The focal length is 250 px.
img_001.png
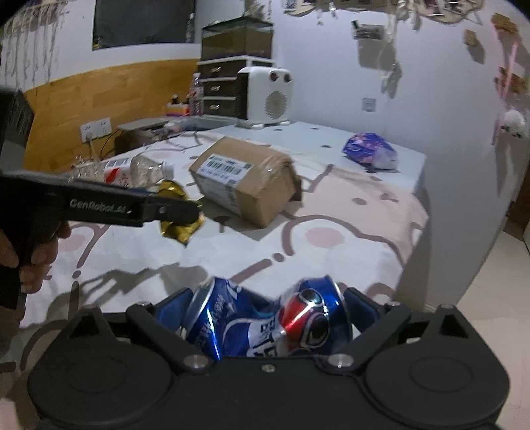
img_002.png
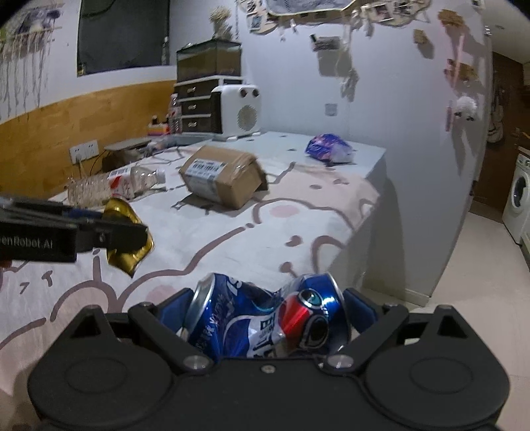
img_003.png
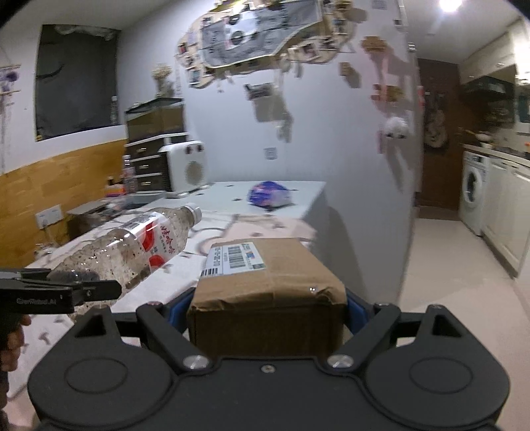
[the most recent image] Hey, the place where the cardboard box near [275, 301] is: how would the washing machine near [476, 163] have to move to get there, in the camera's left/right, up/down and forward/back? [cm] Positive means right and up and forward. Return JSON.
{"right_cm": -215.6, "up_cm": -72.8, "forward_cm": -175.2}

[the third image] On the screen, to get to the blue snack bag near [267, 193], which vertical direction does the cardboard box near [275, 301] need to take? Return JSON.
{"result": "up"}

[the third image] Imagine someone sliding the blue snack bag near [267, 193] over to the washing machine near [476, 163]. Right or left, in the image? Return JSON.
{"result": "right"}

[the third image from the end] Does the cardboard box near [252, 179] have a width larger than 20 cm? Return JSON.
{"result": false}

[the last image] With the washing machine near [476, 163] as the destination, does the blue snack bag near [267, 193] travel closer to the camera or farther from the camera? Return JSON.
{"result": "farther"}

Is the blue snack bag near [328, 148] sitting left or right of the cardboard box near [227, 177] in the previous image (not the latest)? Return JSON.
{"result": "right"}

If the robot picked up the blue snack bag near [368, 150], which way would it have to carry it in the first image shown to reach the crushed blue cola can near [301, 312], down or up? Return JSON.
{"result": "down"}

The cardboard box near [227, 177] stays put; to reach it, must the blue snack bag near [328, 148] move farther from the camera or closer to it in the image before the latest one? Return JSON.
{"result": "closer"}

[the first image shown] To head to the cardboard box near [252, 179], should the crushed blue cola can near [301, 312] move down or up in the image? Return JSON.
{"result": "up"}

